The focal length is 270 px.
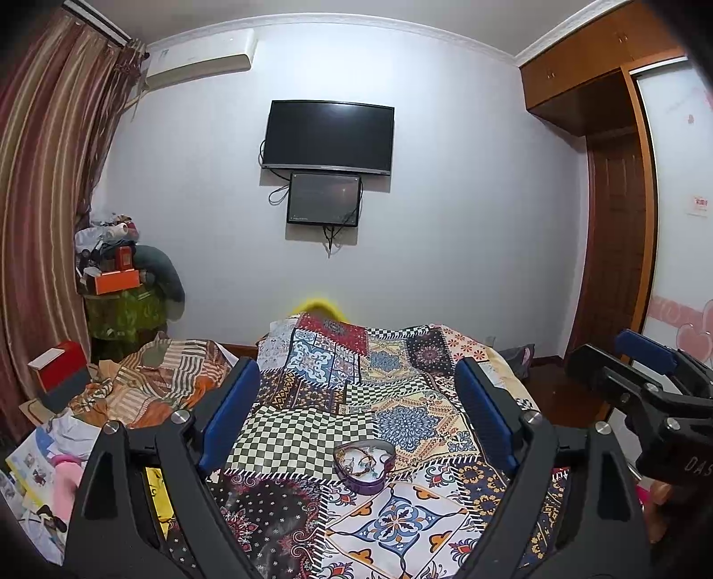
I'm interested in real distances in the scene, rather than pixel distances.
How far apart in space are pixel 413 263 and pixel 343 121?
3.084 ft

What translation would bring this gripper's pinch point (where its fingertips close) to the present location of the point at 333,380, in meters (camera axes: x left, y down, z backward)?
(0.061, 0.208, -0.552)

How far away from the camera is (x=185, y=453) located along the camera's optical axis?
61 millimetres

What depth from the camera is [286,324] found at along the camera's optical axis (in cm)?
86.3

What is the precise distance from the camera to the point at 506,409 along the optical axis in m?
0.088

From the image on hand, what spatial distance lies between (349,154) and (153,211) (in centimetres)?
131.5

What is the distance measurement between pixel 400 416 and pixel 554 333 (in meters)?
2.089

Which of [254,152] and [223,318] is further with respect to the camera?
[223,318]

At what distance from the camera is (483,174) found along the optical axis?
5.064 ft

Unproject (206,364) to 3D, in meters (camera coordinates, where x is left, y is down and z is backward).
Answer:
(0.594, 0.304, -0.928)

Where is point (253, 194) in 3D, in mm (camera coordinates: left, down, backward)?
(607, -540, -1453)

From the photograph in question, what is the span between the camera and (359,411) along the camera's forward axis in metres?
0.551

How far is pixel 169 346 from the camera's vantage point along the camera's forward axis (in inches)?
37.36

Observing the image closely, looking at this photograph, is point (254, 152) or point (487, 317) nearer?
point (254, 152)

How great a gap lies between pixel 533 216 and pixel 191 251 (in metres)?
2.321

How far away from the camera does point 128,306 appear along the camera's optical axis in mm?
1080

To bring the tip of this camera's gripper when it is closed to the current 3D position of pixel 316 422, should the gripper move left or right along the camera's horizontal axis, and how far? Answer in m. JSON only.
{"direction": "left", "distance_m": 0.079}

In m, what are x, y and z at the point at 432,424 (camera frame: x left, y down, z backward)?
(-0.144, 0.263, -0.465)

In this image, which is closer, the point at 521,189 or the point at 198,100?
the point at 198,100

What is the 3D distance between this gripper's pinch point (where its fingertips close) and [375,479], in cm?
30.6

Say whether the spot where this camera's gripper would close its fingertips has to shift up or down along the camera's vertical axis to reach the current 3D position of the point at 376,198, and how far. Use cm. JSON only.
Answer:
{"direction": "up", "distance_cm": 54.4}

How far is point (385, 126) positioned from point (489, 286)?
1.215m

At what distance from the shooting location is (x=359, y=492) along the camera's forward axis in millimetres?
321

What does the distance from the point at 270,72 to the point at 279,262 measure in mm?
1261

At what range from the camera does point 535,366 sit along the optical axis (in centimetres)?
190.2
